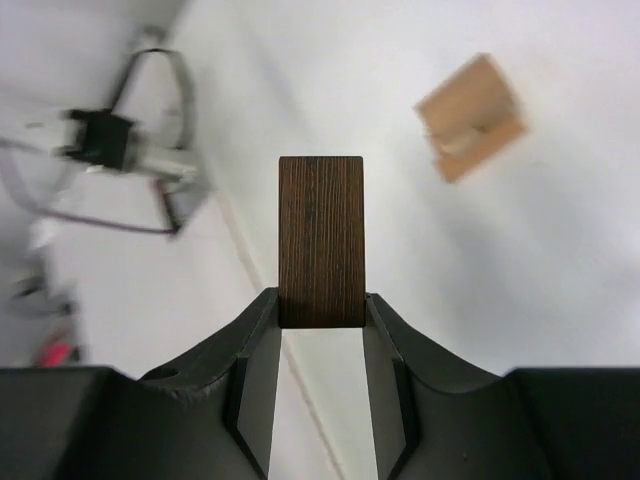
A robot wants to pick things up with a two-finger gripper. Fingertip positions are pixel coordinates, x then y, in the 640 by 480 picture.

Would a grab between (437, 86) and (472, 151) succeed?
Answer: Yes

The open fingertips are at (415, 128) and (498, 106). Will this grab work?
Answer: No

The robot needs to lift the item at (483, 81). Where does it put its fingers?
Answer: [[422, 149], [513, 68]]

